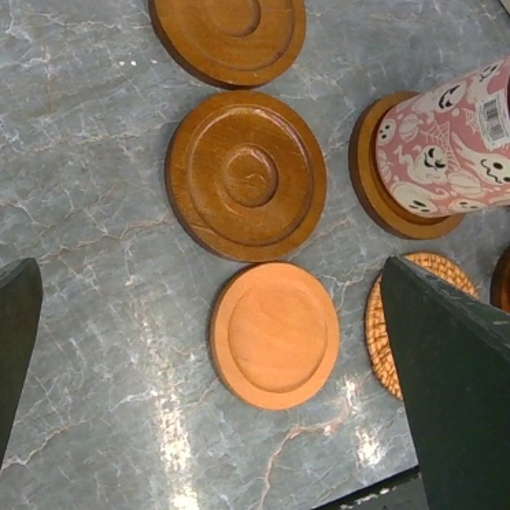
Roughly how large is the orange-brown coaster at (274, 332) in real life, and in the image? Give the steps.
True size ~ 8.8 cm
Opposite edges: (274, 263), (274, 409)
Size in pixels = 409 - 263 = 146 px
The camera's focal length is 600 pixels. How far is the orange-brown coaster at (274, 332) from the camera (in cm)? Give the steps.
Distance = focal length * true size / size in pixels = 600 * 8.8 / 146 = 36.2 cm
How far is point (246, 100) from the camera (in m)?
0.38
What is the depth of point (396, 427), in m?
0.40
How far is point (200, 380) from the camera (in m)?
0.35
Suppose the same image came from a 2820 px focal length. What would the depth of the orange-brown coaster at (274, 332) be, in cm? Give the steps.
Distance = focal length * true size / size in pixels = 2820 * 8.8 / 146 = 170.0 cm
